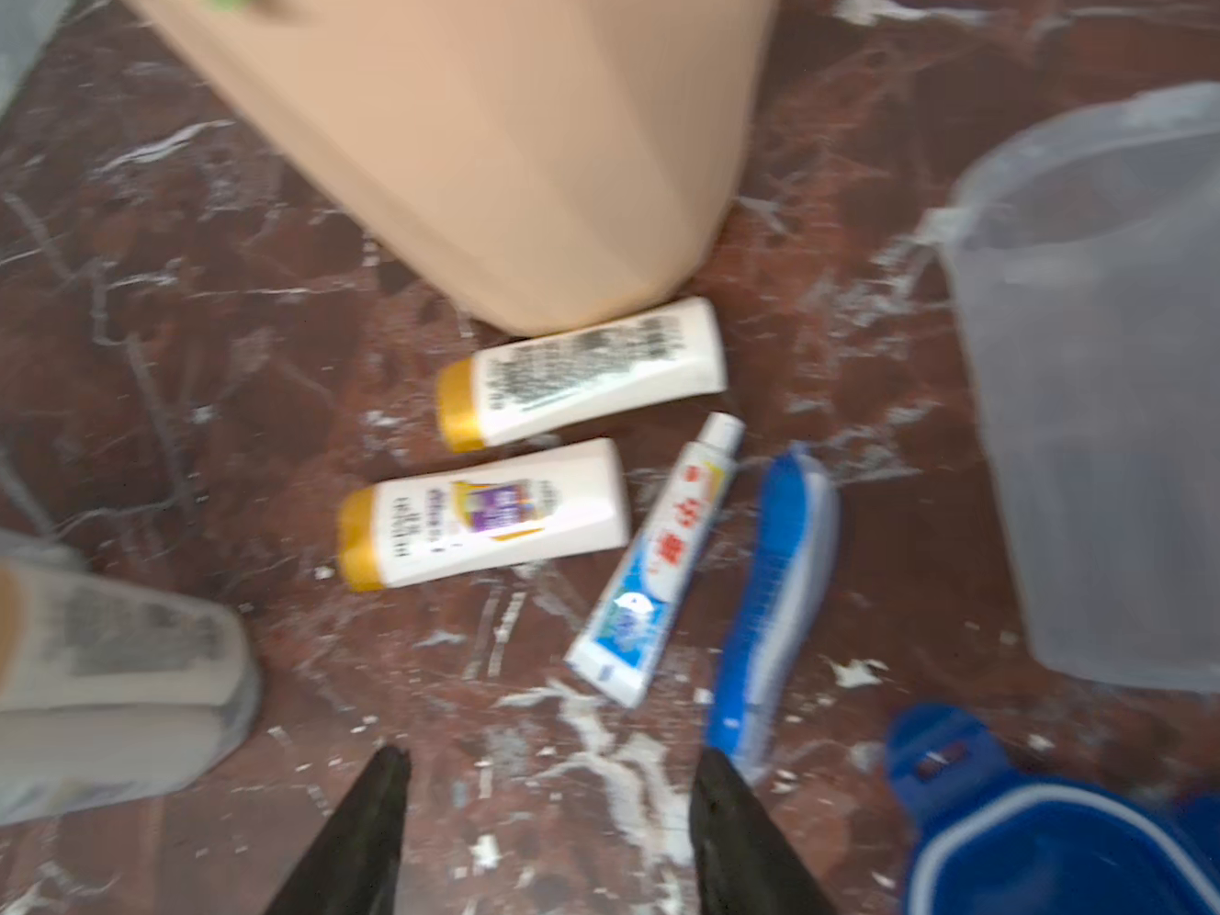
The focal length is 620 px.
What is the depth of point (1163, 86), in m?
0.25
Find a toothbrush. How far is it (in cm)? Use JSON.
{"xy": [779, 589], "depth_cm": 21.1}
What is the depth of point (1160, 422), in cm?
20.8
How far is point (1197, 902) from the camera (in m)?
0.16
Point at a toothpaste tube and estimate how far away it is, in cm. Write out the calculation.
Location: (655, 562)
Endpoints: (599, 691), (714, 414)
Size in the image = sqrt((714 - 599)^2 + (691 - 414)^2) = 300 px
Physical size: about 10.6 cm
Distance from the camera = focal length * physical size / size in the image = 620 * 10.6 / 300 = 21.9 cm
